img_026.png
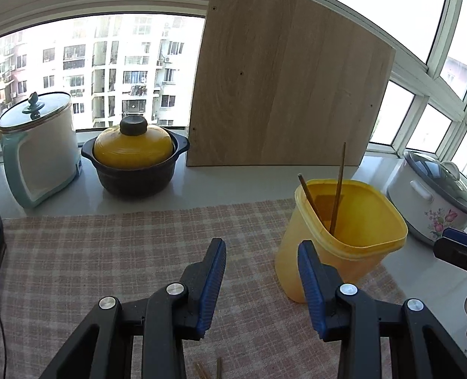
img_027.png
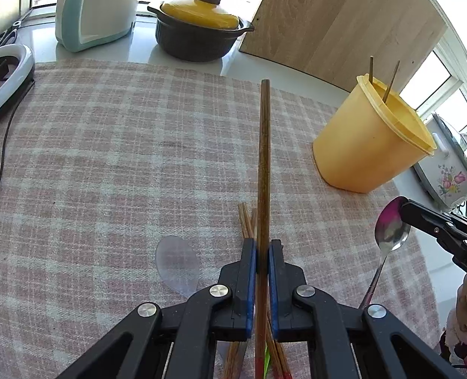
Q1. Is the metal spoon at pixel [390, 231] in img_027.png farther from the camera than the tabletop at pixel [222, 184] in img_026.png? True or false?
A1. False

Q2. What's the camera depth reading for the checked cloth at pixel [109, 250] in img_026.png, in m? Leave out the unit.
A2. 0.292

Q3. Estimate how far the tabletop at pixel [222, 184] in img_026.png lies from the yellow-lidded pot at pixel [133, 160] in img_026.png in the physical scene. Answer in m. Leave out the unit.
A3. 0.189

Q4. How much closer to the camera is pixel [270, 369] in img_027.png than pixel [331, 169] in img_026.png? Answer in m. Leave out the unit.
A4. 0.459

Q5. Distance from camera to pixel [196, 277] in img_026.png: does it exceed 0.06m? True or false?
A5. True

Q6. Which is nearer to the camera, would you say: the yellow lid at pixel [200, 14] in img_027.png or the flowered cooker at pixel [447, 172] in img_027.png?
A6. yellow lid

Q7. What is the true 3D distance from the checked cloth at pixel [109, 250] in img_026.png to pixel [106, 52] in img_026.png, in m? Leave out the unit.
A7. 0.418

